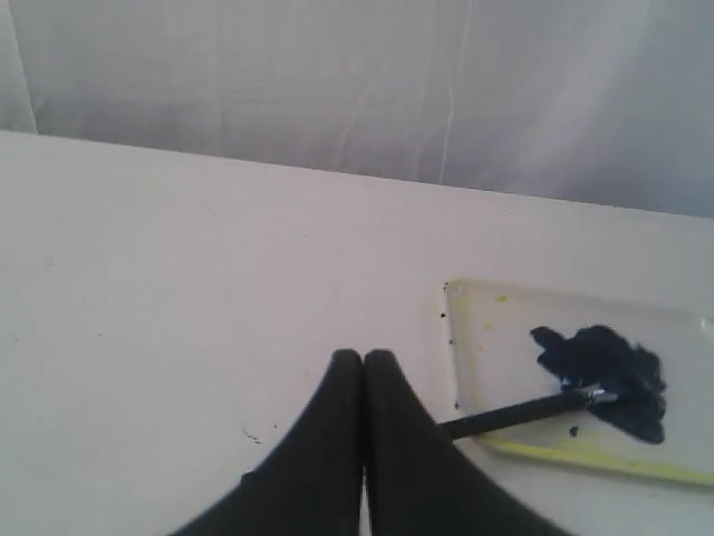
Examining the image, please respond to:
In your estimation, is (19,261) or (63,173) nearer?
(19,261)

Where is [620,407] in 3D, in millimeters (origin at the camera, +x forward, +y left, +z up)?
(390, -187, -115)

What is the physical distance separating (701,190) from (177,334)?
70.7cm

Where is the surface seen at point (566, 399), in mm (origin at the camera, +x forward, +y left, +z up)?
(376, -143, -106)

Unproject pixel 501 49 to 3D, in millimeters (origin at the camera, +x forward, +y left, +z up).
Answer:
(672, -178, 235)

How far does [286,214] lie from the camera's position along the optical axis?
611 mm

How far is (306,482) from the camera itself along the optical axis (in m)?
0.07

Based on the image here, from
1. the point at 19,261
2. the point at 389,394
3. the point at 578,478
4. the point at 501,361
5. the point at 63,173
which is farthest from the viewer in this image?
the point at 63,173

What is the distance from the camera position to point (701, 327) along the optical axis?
0.51 m

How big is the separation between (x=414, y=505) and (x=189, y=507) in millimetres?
255

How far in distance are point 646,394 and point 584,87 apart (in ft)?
1.38

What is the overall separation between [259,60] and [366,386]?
26.48 inches

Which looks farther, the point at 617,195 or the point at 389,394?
the point at 617,195

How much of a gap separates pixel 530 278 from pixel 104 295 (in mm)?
389

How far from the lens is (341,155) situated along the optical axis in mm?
770

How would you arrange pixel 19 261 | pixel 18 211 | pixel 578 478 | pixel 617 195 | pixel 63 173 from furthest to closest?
1. pixel 617 195
2. pixel 63 173
3. pixel 18 211
4. pixel 19 261
5. pixel 578 478

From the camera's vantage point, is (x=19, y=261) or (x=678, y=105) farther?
(x=678, y=105)

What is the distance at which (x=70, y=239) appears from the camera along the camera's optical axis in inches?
19.59

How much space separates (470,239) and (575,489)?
32.2 centimetres

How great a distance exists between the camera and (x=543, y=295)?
51.8 centimetres

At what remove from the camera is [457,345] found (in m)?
0.43

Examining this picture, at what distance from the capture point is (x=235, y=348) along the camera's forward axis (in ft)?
1.28

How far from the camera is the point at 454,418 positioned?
1.161 feet
